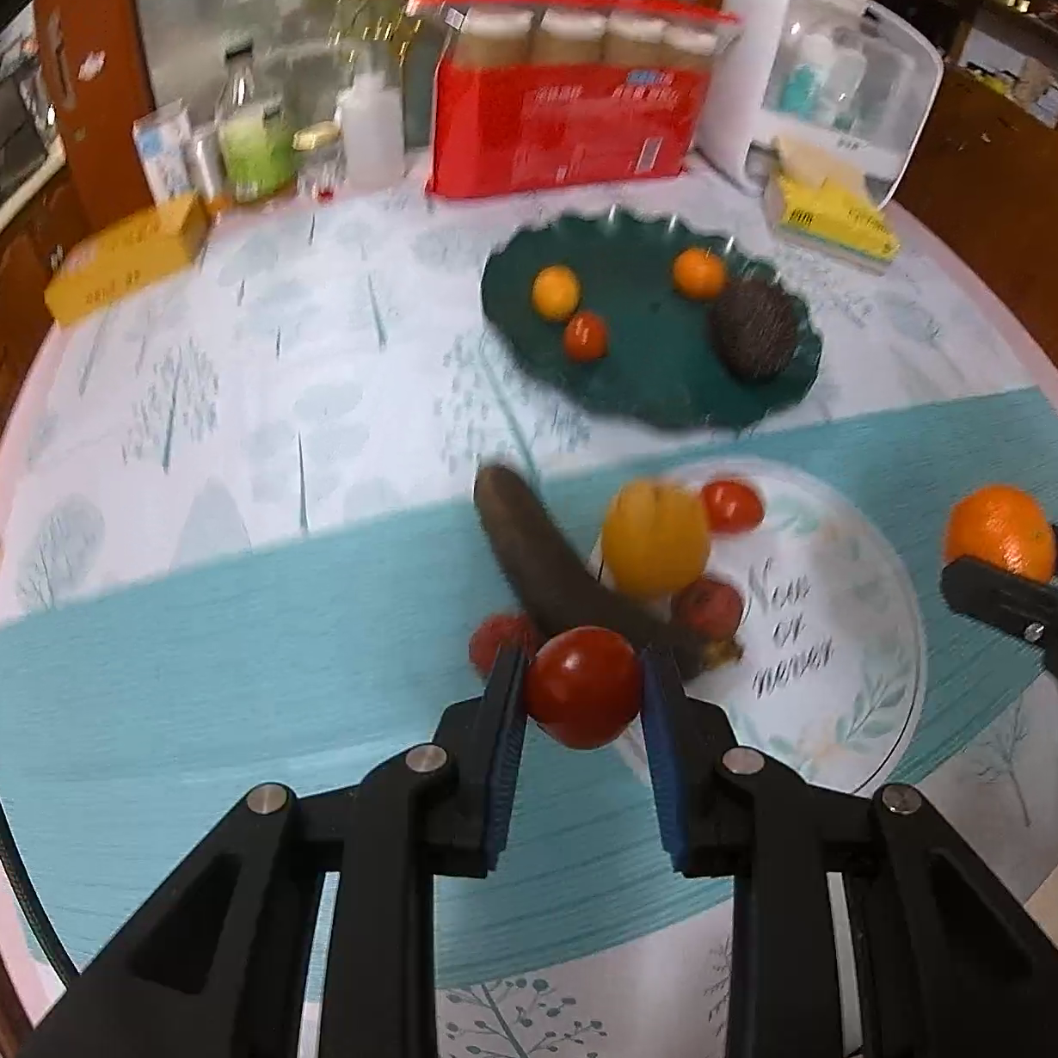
the small smooth red tomato at column 585, row 679 width: 26 mm
direct distance the small smooth red tomato at column 585, row 679–the green plate at column 661, row 372: 263 mm
the green plate camera depth: 326 mm
the orange at column 699, row 275 camera distance: 348 mm
measured distance the orange at column 699, row 275 to the cherry tomato at column 585, row 334: 115 mm
